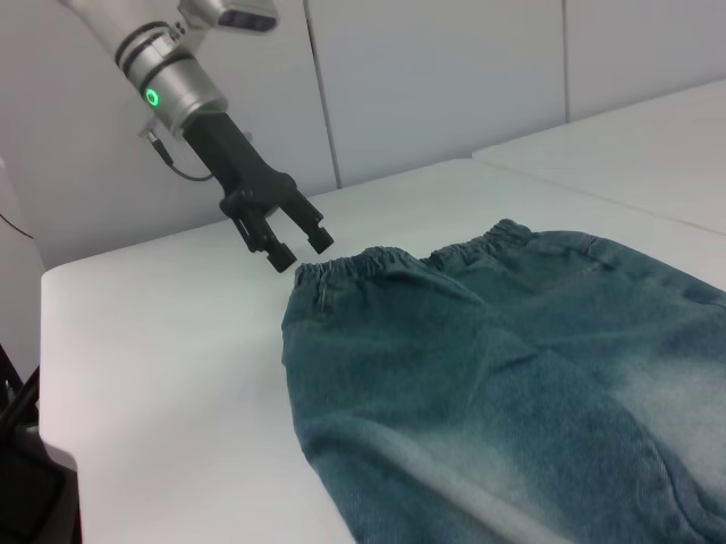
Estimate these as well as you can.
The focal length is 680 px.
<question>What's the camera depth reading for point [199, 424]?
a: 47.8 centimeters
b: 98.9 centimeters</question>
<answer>a</answer>
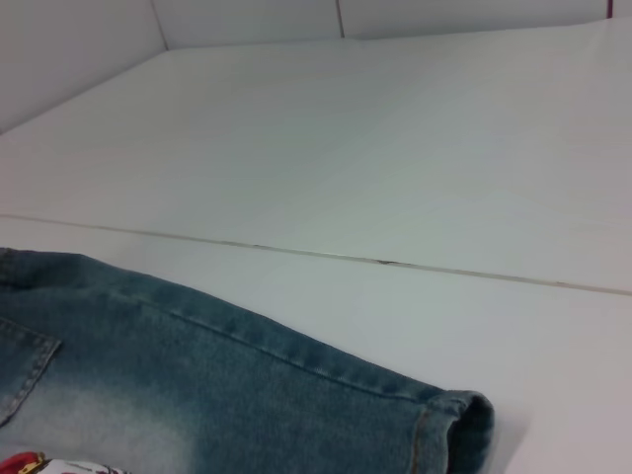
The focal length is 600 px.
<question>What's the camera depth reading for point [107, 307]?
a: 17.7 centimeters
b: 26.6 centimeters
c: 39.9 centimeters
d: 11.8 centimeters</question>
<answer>c</answer>
